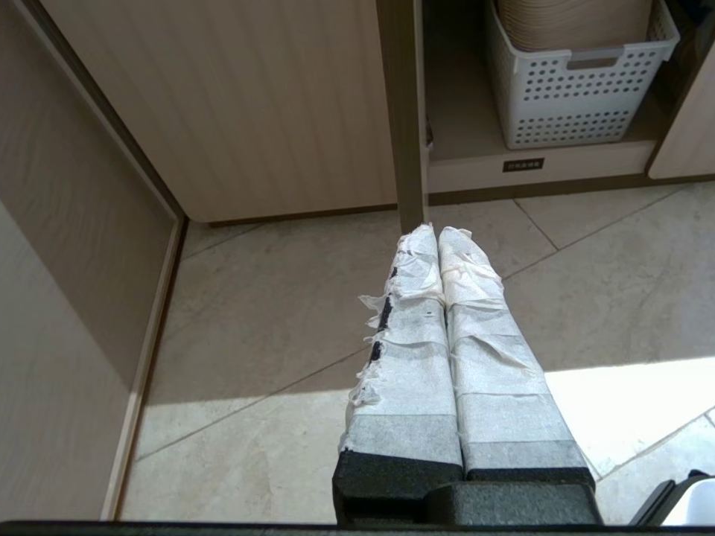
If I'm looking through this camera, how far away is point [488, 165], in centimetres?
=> roughly 84.7 cm
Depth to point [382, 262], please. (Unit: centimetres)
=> roughly 88.3 cm
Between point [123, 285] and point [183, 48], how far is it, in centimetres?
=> roughly 36.6 cm
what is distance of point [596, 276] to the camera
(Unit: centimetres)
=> roughly 80.5 cm
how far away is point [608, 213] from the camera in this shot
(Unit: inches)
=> roughly 34.5 in
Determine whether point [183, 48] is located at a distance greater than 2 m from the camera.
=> no
